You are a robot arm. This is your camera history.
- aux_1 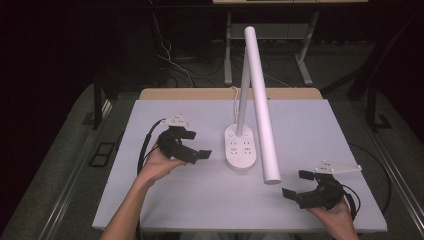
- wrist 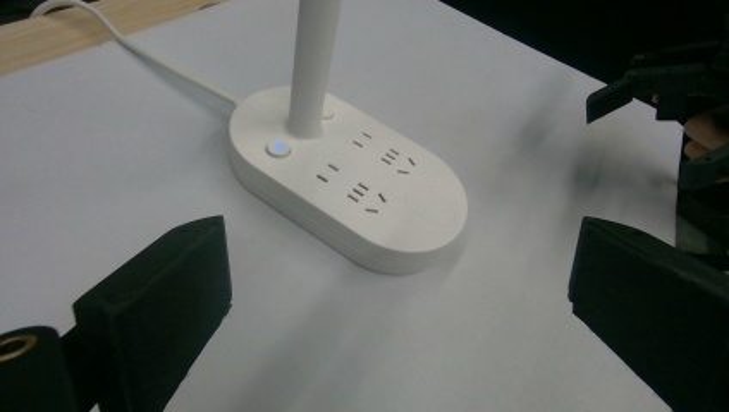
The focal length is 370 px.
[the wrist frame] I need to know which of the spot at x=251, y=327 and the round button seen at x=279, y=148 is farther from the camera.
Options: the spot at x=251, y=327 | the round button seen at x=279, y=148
the round button seen at x=279, y=148
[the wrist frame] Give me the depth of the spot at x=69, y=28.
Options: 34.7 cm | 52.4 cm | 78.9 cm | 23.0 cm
34.7 cm
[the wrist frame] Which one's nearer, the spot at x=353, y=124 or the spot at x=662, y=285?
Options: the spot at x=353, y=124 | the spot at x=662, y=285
the spot at x=662, y=285
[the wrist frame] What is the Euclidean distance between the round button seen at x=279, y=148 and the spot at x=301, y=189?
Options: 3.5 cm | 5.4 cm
3.5 cm
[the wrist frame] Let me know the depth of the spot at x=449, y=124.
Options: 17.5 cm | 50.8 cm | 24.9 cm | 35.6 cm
35.6 cm
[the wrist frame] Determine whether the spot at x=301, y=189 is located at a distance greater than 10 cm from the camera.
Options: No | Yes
Yes
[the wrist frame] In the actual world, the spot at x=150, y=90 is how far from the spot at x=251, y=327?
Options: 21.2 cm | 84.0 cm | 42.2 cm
21.2 cm
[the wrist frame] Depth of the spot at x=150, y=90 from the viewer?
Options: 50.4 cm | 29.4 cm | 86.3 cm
29.4 cm
